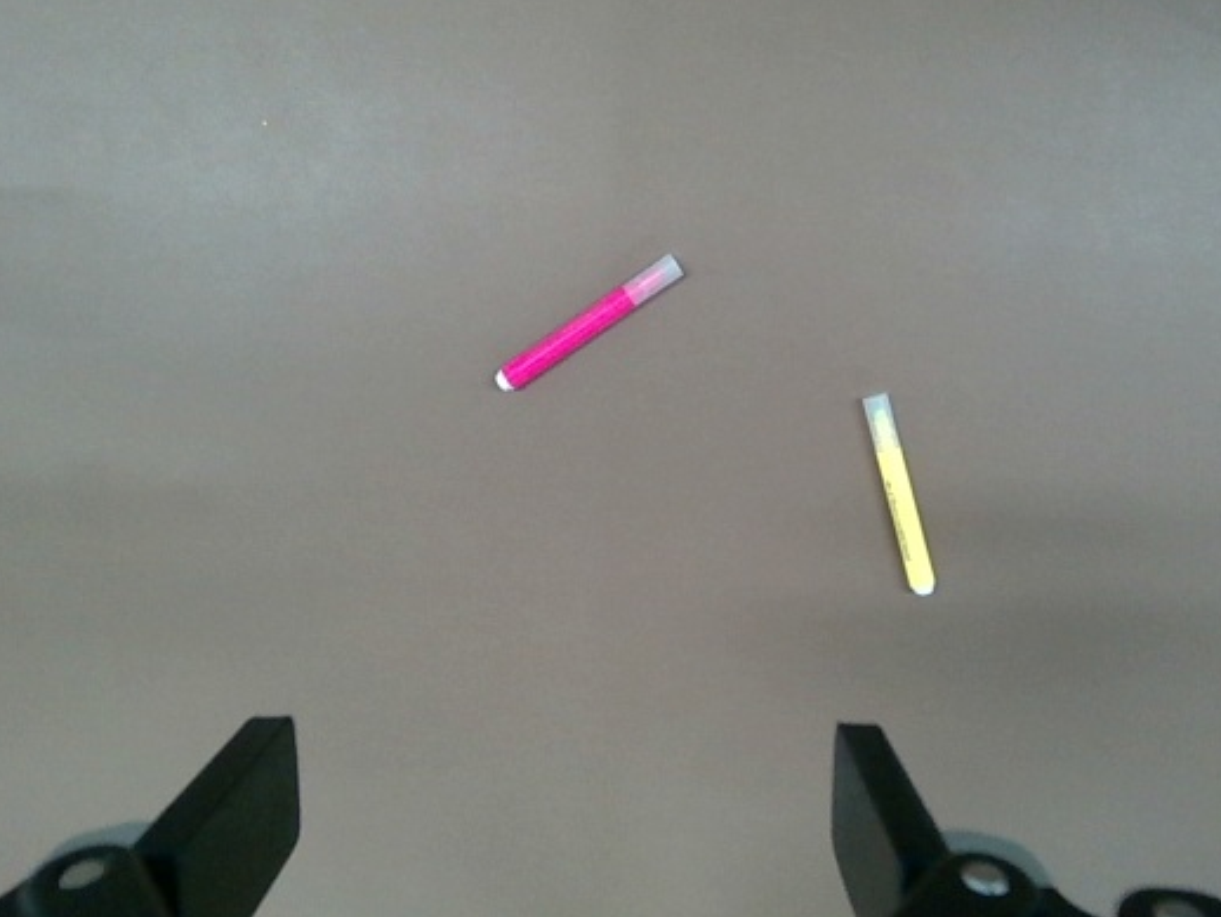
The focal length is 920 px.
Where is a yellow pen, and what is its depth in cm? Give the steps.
Location: (901, 493)
Edge pixels: (874, 395), (924, 596)
Apparent size = √((924 - 874)² + (596 - 395)²) = 207 px
Actual size ≈ 13.5 cm
Distance from the camera = focal length × actual size / apparent size = 920 × 13.5 / 207 = 60.0 cm
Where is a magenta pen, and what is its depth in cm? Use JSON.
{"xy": [590, 324], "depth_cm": 57.1}
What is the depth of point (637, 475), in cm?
59.0
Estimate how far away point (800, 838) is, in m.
0.62
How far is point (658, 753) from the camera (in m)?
0.61
